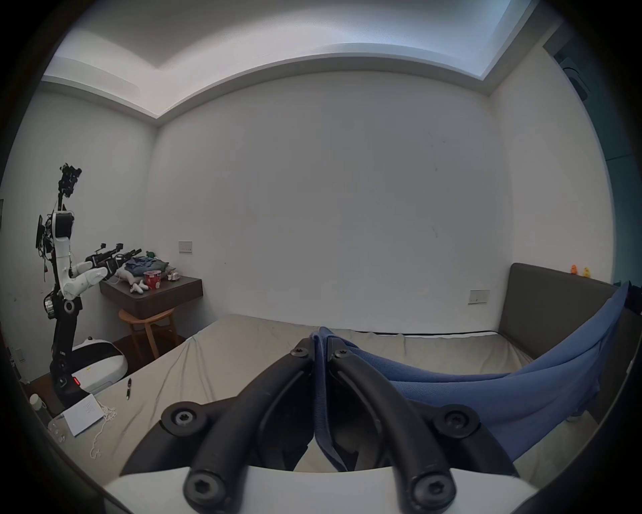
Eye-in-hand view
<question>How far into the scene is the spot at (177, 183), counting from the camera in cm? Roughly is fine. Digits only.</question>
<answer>127</answer>
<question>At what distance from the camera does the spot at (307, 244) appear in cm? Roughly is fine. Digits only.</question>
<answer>113</answer>
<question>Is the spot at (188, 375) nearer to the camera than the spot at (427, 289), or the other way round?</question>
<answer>spot at (188, 375)</answer>
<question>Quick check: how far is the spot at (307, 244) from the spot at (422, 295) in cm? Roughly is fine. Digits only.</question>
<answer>77</answer>
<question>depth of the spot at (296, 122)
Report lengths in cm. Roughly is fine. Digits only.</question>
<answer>107</answer>
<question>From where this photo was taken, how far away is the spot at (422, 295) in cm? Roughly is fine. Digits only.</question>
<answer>104</answer>
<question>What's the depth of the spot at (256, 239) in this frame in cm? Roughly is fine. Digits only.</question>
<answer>119</answer>
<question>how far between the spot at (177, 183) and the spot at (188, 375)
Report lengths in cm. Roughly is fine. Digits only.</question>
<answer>151</answer>
